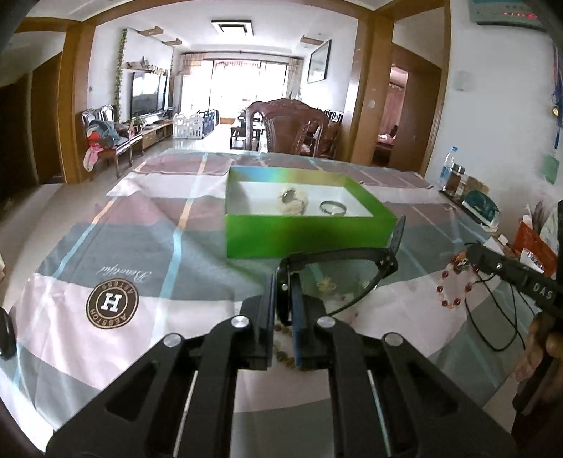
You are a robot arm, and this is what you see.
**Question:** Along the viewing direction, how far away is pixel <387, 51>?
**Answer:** 159.5 cm.

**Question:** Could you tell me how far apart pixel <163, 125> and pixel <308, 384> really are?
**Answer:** 486.2 cm.

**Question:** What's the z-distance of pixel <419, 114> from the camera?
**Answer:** 248.8 cm.

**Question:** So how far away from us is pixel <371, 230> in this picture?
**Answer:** 32.9 cm.

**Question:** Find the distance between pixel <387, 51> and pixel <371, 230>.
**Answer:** 253.7 cm.

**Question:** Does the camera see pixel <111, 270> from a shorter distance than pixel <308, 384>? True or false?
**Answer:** False.

